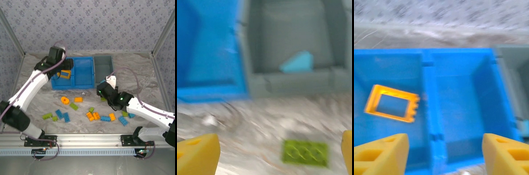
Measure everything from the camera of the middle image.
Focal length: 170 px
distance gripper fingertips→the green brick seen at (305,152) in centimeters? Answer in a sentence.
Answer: The gap from the gripper tips to the green brick seen at (305,152) is around 16.4 centimetres.
